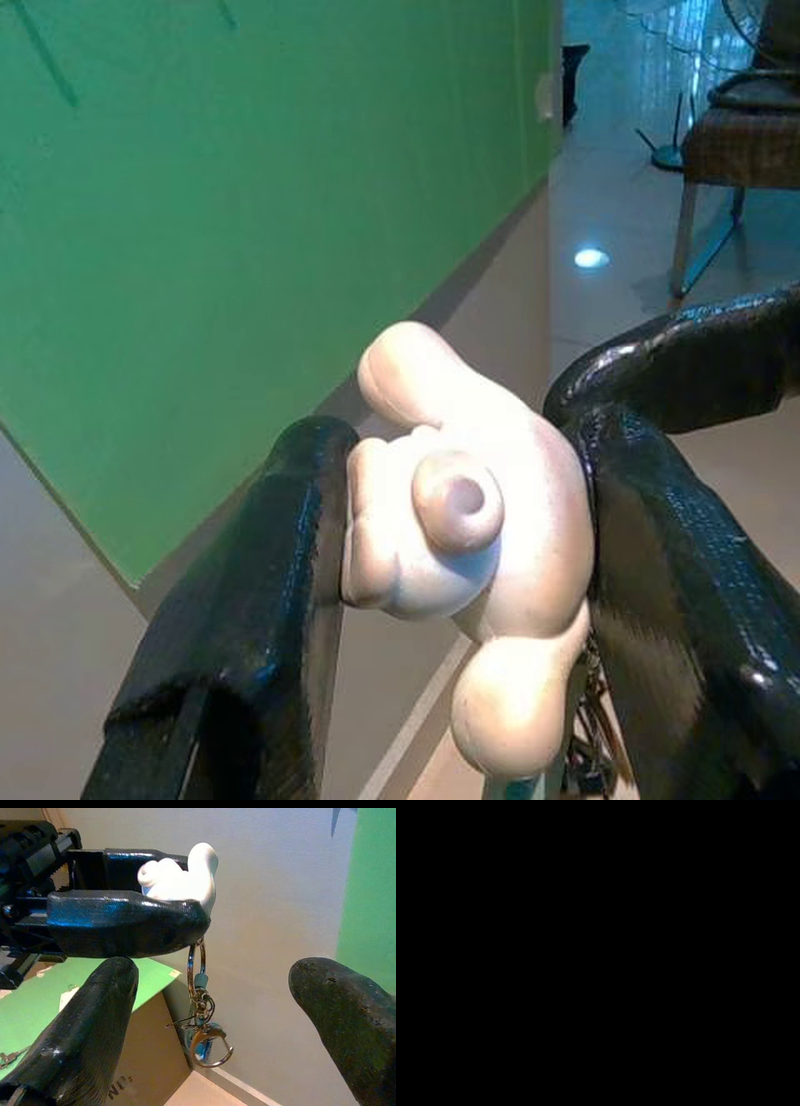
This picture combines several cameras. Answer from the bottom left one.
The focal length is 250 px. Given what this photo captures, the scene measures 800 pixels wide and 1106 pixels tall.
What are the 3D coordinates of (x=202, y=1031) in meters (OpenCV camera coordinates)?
(0.002, 0.036, 0.115)

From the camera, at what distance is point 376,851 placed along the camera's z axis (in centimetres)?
26.7

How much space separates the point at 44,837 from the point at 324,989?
0.447ft

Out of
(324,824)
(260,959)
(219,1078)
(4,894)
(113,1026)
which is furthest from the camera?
(219,1078)

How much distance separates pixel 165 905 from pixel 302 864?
30.9 centimetres

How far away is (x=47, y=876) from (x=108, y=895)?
0.05 m

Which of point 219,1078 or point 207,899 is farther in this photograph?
point 219,1078

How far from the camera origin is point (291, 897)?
0.37 m

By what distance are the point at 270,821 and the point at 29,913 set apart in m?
0.33

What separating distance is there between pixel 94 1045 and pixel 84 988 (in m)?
0.02

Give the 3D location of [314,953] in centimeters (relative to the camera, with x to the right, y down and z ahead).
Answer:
(18.2, -0.2, 39.1)

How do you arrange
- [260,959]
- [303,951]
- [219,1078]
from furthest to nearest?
[219,1078] → [260,959] → [303,951]

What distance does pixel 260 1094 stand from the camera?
2.536 ft

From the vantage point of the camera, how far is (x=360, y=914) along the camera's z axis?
12.15 inches

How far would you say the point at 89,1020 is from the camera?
0.06m

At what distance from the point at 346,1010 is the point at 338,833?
0.30 m

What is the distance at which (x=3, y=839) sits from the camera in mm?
97

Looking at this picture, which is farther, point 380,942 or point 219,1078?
point 219,1078

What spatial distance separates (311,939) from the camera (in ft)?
1.25

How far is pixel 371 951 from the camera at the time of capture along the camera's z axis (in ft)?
1.05

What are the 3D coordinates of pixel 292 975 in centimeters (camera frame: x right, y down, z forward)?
(3.7, 0.9, 9.9)

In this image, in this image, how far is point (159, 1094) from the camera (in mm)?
839

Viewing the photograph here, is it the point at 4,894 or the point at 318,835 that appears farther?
the point at 318,835
